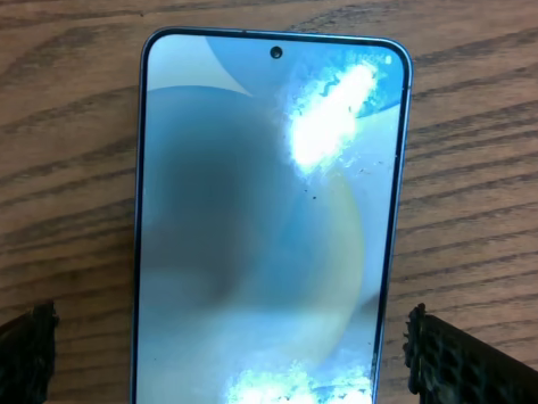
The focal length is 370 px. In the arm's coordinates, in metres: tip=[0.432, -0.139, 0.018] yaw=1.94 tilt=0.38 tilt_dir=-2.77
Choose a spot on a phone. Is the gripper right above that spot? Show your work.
Phone: pixel (275, 107)
Going straight down, the gripper lands at: (232, 307)
Offset right in the image ≈ 0.011 m
Offset up in the image ≈ 0.059 m
Image right, in the arm's axes = (cos(yaw), sin(yaw)) = (cos(1.94), sin(1.94)) = (-0.361, 0.933)
Image up, in the arm's axes = (-sin(yaw), cos(yaw)) = (-0.933, -0.361)
Move = offset right · image right + offset up · image up = 0.011 · (-0.361, 0.933) + 0.059 · (-0.933, -0.361) = (-0.059, -0.011) m
Goal = tip + move = (0.432, -0.139) + (-0.059, -0.011) = (0.373, -0.150) m
Distance to move = √((-0.059)² + (-0.011)²) = 0.060 m
Lined up (within 0.02 m)? 0.060 ≥ 0.02, so no
